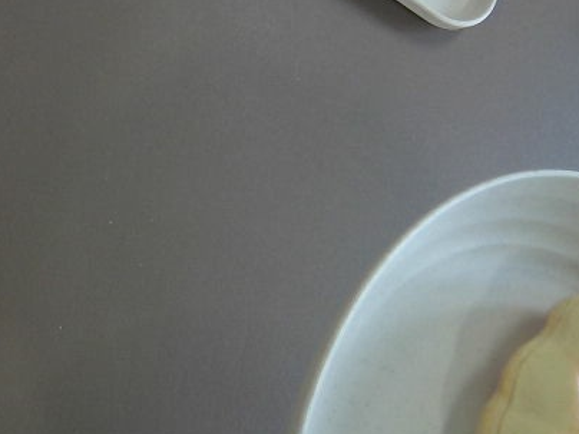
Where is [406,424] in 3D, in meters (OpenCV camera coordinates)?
(0.031, 0.055, 0.182)

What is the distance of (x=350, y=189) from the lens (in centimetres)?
30.8

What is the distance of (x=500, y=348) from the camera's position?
0.653 ft

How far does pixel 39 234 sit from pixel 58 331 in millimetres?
36

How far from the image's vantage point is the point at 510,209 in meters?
0.200

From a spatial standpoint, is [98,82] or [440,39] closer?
[98,82]

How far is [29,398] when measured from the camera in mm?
226

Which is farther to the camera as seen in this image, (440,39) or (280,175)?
(440,39)

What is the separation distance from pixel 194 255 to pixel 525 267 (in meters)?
0.123

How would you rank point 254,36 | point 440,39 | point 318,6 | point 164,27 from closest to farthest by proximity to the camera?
1. point 164,27
2. point 254,36
3. point 318,6
4. point 440,39

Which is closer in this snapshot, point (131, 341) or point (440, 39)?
point (131, 341)

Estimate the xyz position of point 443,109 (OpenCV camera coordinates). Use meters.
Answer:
(0.077, -0.054, 0.345)

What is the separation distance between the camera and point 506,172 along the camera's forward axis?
0.361 m

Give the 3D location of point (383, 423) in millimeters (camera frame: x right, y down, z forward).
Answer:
(24, 54, 178)

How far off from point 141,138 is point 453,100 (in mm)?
170

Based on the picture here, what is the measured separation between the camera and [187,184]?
0.267 metres

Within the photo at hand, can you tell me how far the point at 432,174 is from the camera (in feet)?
1.099

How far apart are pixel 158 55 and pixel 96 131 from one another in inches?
1.68

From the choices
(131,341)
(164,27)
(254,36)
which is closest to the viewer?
(131,341)

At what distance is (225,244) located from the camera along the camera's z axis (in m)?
0.273

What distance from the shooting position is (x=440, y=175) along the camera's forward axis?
0.338 metres

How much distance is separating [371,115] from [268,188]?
6.9 centimetres

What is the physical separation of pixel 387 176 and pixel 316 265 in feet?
0.195
